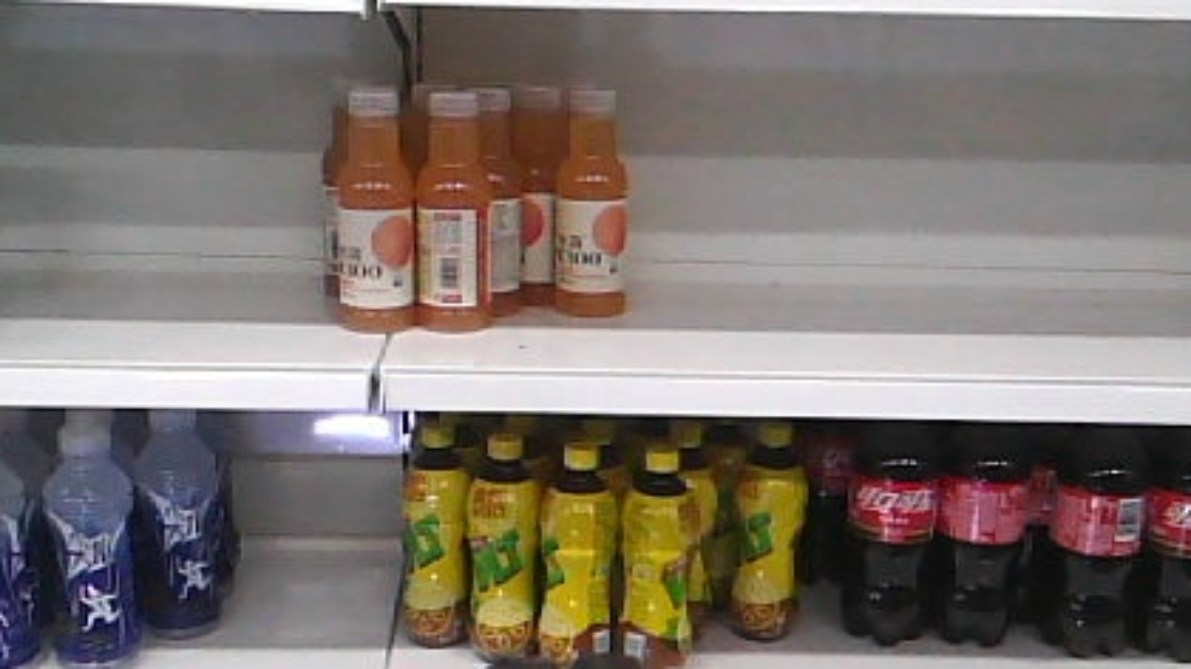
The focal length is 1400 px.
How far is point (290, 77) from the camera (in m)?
1.34
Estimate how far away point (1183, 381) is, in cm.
108.6
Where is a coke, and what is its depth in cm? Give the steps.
Location: (894, 460)
Opposite edges: (849, 530), (931, 536)
Size in the image = sqrt((931 - 849)**2 + (536 - 530)**2) = 82 px
True size ~ 7.2 cm
Distance = focal length * true size / size in the image = 1400 * 7.2 / 82 = 122.9 cm
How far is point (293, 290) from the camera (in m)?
1.30
